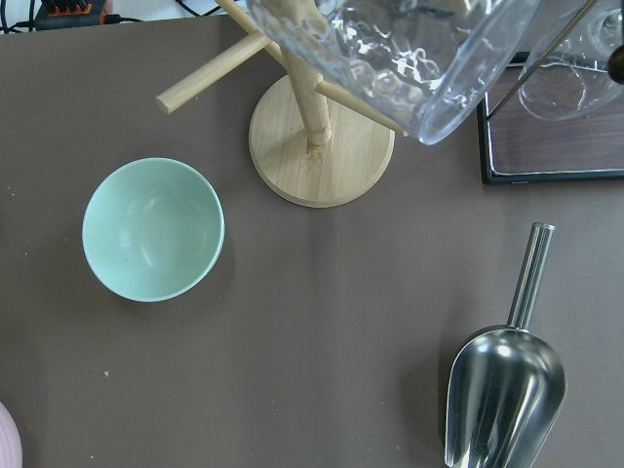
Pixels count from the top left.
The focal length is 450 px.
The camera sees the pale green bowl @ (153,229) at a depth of 18.2 in.
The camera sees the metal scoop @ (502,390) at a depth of 16.0 in.
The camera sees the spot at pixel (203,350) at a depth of 17.9 in.
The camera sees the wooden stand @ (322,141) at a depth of 17.8 in.
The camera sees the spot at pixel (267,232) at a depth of 18.3 in.
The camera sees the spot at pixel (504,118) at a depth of 17.9 in.
